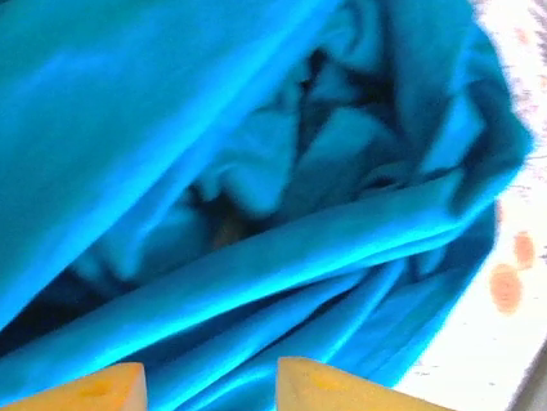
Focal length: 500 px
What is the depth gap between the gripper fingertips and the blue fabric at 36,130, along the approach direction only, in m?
0.086
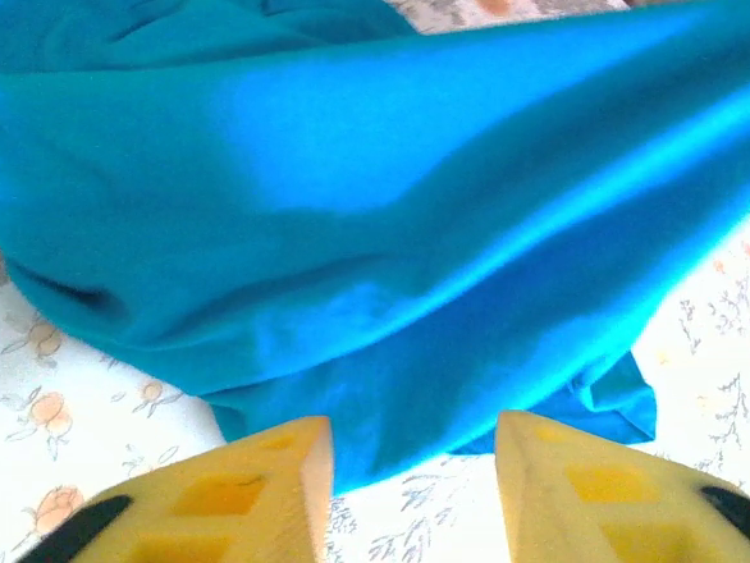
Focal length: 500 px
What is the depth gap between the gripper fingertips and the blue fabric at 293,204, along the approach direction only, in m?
0.130
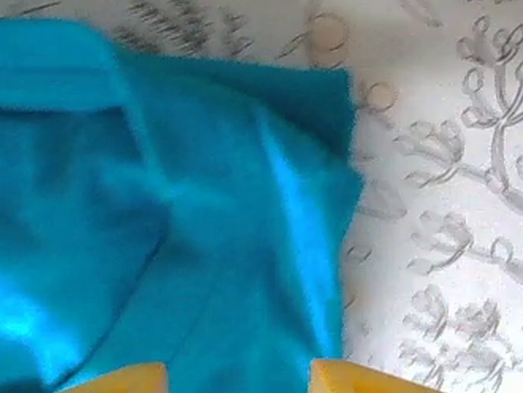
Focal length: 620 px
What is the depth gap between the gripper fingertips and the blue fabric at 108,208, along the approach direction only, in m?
0.060
